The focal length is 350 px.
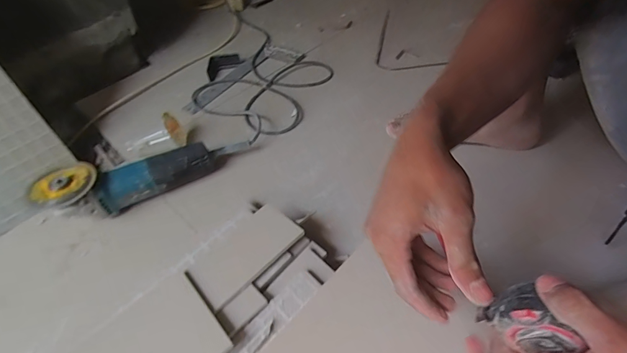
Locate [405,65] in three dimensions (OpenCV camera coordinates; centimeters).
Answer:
(21.1, -25.6, 81.3)

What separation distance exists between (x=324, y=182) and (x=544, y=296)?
0.404 m

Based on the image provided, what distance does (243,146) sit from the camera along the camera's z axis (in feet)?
2.139

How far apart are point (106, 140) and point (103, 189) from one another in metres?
0.258

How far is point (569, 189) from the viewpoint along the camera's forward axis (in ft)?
1.891

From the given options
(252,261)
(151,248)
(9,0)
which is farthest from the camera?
(9,0)

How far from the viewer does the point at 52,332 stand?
0.468 meters

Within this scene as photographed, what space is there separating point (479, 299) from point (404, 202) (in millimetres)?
89

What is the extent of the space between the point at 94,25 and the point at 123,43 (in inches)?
3.36

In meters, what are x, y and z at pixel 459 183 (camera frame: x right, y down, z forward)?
(0.112, 0.005, 0.271)

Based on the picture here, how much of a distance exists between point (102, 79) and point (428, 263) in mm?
893

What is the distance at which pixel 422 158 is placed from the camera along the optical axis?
27.9 cm

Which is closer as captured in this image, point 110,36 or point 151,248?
point 151,248

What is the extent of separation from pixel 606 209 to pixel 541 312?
1.328 ft

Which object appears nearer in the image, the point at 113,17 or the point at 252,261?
the point at 252,261

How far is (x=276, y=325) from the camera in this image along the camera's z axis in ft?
1.319

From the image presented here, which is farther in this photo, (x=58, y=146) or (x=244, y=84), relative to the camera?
(x=244, y=84)

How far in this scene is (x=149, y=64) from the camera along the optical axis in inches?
37.25

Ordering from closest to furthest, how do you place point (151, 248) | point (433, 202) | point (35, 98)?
1. point (433, 202)
2. point (151, 248)
3. point (35, 98)

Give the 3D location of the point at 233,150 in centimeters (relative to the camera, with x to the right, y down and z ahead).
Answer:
(-14.6, -4.8, 64.4)

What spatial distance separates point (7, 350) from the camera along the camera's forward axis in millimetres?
463

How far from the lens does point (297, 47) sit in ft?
2.936

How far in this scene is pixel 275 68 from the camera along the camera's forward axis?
0.847 m
